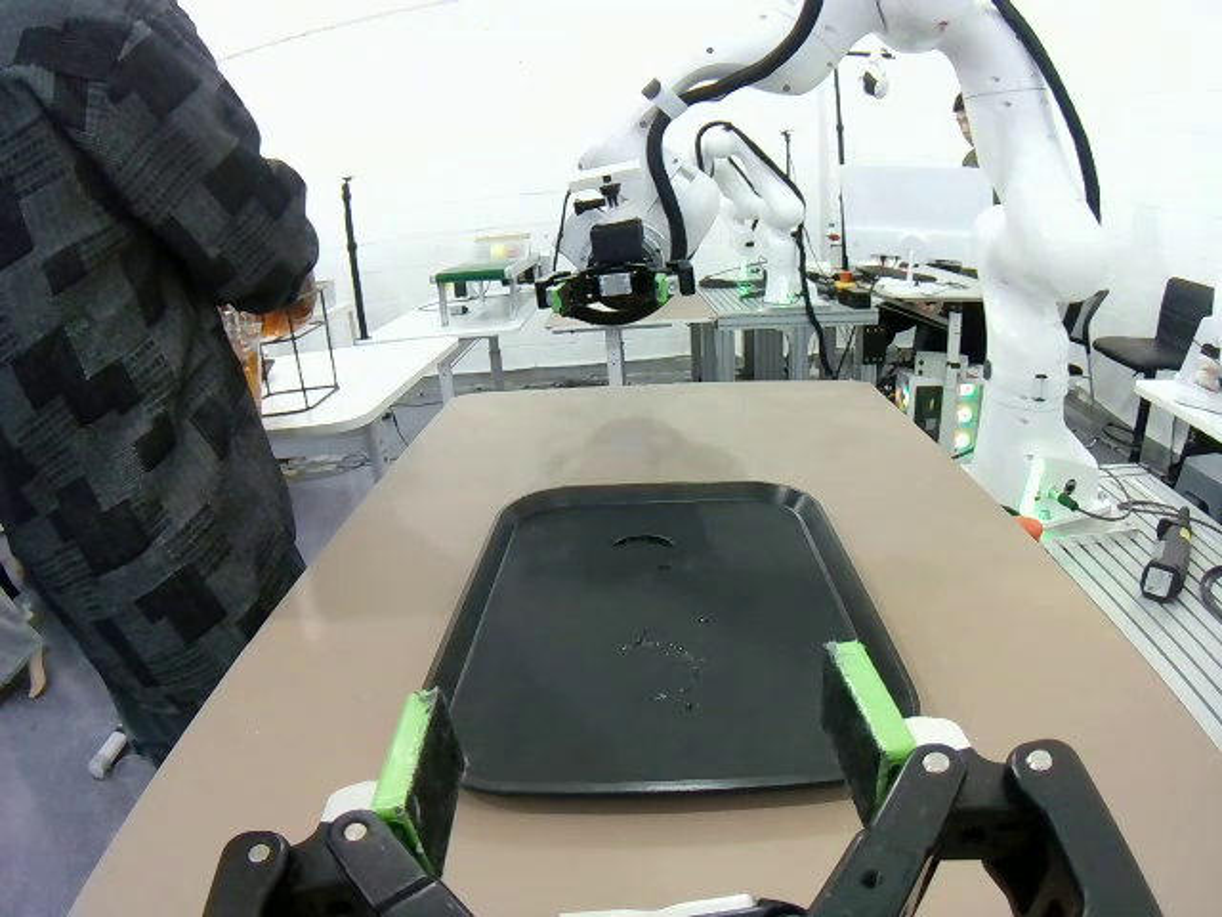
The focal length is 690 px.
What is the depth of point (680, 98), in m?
0.602
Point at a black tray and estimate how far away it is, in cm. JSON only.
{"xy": [638, 635], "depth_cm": 42.5}
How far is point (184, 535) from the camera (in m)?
0.463
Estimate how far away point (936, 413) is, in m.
2.520
